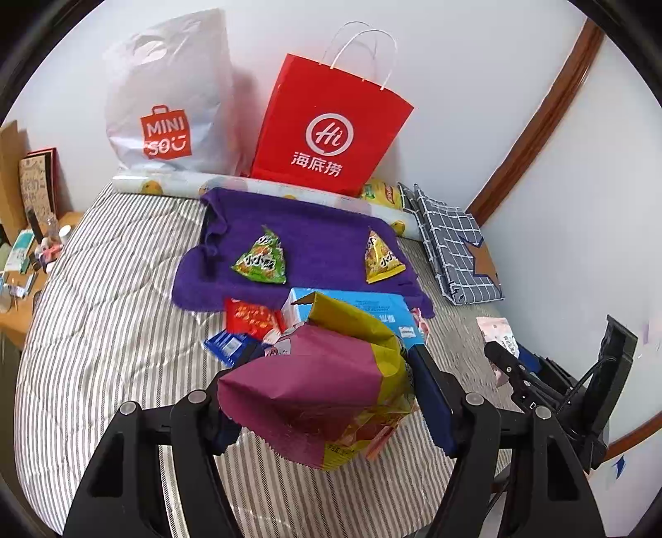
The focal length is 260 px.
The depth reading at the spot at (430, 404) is 0.083 m.
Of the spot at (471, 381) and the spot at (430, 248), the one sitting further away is the spot at (430, 248).
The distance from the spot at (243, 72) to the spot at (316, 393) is 0.536 m.
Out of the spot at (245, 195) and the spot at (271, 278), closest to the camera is the spot at (271, 278).
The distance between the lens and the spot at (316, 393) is 0.073 m.
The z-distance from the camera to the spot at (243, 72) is 0.340 m.
